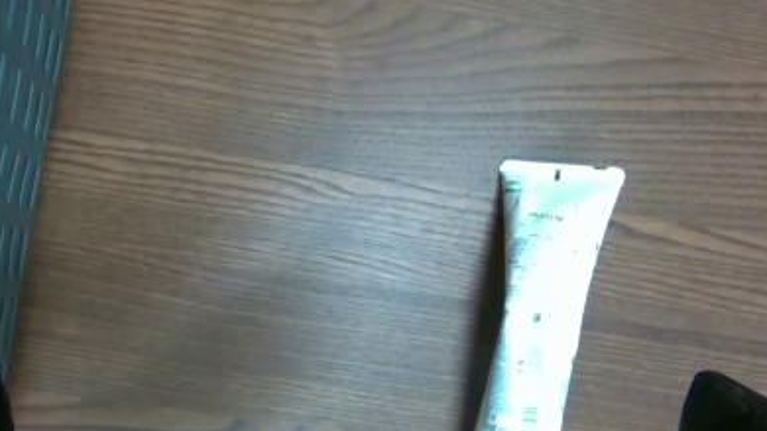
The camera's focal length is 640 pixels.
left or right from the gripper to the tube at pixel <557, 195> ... right
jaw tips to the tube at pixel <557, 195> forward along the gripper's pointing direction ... 0.285 meters
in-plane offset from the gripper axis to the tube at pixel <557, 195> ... 0.139 meters right, then 0.112 meters down
